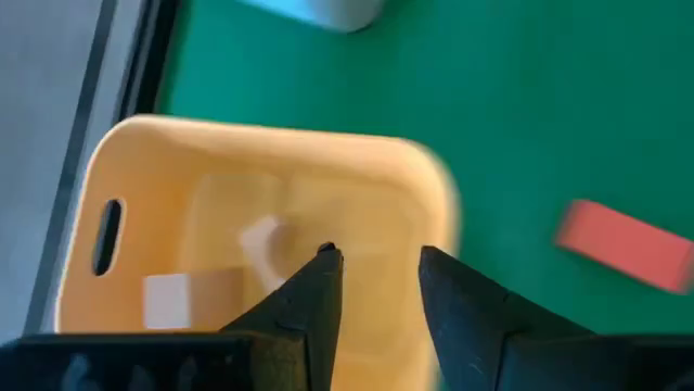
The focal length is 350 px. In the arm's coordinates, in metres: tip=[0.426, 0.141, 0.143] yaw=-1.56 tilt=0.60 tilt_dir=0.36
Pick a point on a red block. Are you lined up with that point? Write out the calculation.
Red block: pixel (625, 243)
Spot straight below the gripper: (411, 268)
Gap right in the image ≈ 0.122 m
Gap up in the image ≈ 0.012 m
Image right, in the arm's axes = (cos(yaw), sin(yaw)) = (cos(-1.56), sin(-1.56)) = (0.011, -1.000)
Image up, in the arm's axes = (-sin(yaw), cos(yaw)) = (1.000, 0.011)
Move = gap right * image right + gap up * image up = 0.122 * (0.011, -1.000) + 0.012 * (1.000, 0.011) = (0.013, -0.122) m
Goal = tip + move = (0.426, 0.141) + (0.013, -0.122) = (0.439, 0.019) m
Distance to move = sqrt(0.013^2 + (-0.122)^2) = 0.123 m
Lined up (within 0.02 m)? 0.123 >= 0.02, so no
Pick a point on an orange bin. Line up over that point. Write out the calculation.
Orange bin: pixel (358, 190)
Spot straight below the gripper: (411, 268)
Gap right in the image ≈ -0.032 m
Gap up in the image ≈ 0.052 m
Image right, in the arm's axes = (cos(yaw), sin(yaw)) = (cos(-1.56), sin(-1.56)) = (0.011, -1.000)
Image up, in the arm's axes = (-sin(yaw), cos(yaw)) = (1.000, 0.011)
Move = gap right * image right + gap up * image up = -0.032 * (0.011, -1.000) + 0.052 * (1.000, 0.011) = (0.052, 0.033) m
Goal = tip + move = (0.426, 0.141) + (0.052, 0.033) = (0.478, 0.174) m
Distance to move = sqrt(0.052^2 + 0.033^2) = 0.062 m
Already lined up (within 0.02 m)? 0.062 >= 0.02, so no
